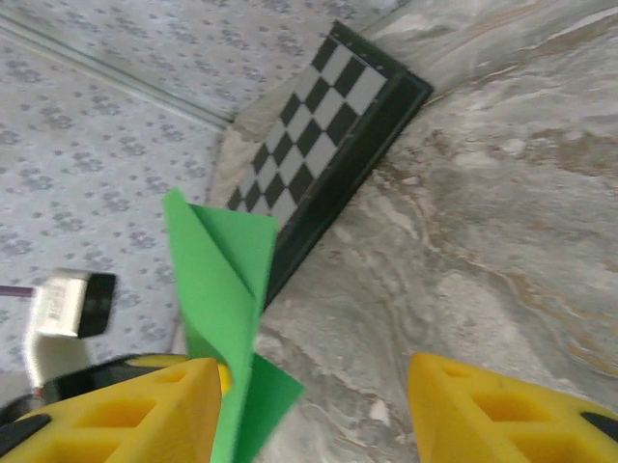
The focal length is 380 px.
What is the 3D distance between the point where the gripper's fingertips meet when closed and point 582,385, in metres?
0.197

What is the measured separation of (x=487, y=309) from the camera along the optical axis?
10.36 inches

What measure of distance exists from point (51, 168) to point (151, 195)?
6.76 inches

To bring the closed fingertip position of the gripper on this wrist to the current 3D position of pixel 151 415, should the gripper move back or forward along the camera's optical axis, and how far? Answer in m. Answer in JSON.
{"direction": "back", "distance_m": 0.029}

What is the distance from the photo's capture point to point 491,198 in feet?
0.925

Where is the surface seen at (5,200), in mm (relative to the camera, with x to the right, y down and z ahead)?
(-507, -53, 620)

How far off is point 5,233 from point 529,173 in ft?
2.463

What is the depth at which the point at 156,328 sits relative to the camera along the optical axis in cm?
75.2

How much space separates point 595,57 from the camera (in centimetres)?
24.8

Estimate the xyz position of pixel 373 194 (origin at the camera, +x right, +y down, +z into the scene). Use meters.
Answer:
(0.064, -0.038, 0.386)

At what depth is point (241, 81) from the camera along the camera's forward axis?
2.254 ft

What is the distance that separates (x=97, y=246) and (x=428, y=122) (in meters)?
0.626

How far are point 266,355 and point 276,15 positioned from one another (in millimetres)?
449

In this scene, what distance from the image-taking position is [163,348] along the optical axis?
2.485 ft

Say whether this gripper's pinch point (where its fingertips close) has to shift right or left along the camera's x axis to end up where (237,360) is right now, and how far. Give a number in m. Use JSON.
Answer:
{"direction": "left", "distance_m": 0.048}

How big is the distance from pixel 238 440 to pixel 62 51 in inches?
28.77

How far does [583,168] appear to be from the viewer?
0.776 feet

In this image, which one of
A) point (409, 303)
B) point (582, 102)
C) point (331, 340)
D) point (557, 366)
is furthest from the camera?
point (331, 340)

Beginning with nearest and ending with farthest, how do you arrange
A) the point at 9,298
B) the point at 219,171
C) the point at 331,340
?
the point at 331,340, the point at 9,298, the point at 219,171

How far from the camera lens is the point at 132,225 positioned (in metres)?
0.733

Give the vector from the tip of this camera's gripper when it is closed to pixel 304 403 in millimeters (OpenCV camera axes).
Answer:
(-7, 142, 294)

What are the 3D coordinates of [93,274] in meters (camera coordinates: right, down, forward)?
(-0.138, 0.027, 0.238)

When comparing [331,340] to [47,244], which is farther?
[47,244]

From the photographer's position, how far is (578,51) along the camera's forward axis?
258 millimetres

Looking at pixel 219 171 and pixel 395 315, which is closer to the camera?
pixel 395 315

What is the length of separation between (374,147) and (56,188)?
1.925 ft

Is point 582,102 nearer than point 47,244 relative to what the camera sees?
Yes
